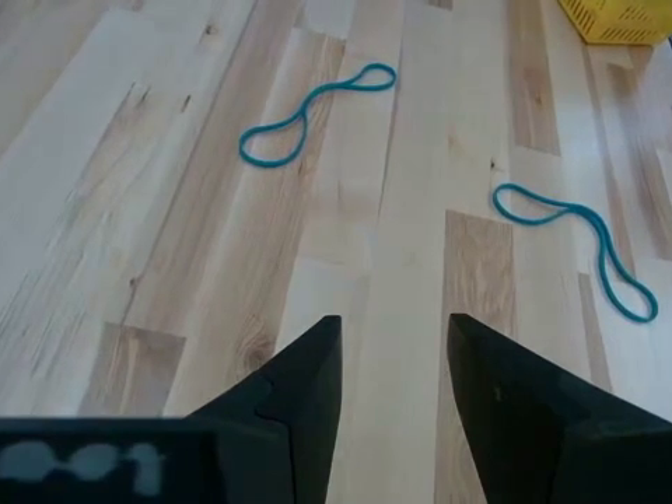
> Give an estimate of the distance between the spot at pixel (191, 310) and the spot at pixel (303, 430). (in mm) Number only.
190
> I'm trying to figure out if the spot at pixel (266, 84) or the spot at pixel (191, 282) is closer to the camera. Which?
spot at pixel (191, 282)
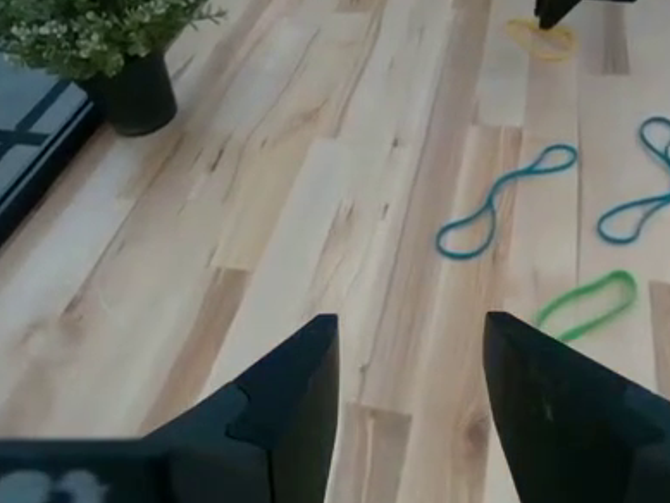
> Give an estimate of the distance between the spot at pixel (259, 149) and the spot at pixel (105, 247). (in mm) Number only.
151
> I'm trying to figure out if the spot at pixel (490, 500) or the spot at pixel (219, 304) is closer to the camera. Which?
spot at pixel (490, 500)
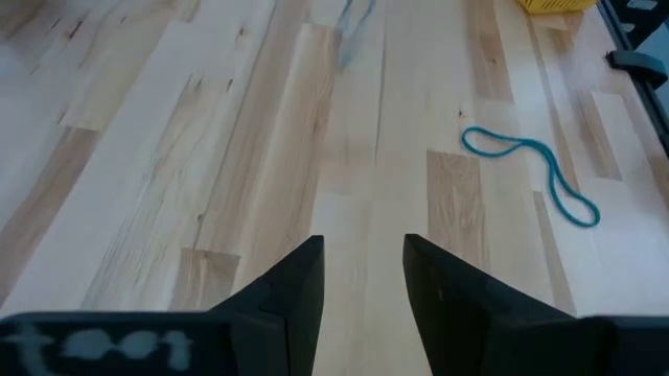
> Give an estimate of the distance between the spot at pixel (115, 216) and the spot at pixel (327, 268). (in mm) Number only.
154
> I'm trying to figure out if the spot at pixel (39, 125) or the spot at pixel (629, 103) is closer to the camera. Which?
spot at pixel (39, 125)
